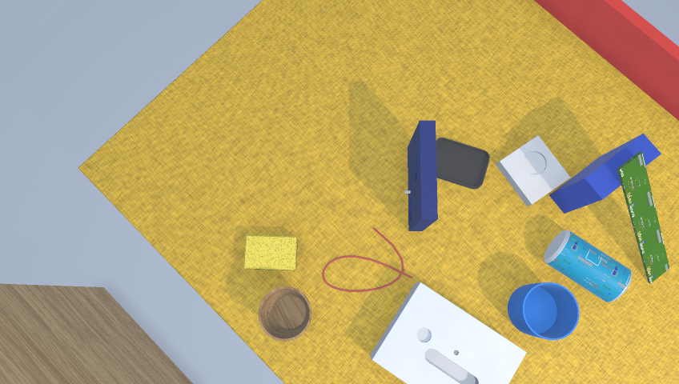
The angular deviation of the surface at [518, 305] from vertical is 0 degrees.
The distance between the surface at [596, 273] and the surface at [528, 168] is 20.5 cm.
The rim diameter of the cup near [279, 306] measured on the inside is 7.5 cm.
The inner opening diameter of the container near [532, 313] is 8.2 cm.
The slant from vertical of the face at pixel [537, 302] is 90 degrees.
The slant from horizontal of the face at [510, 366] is 0 degrees.
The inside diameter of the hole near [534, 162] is 4.3 cm.
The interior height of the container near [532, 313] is 7.7 cm.
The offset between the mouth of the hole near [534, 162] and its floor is 0.4 cm.
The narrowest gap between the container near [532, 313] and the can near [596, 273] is 3.0 cm.
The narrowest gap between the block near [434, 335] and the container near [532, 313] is 2.8 cm.
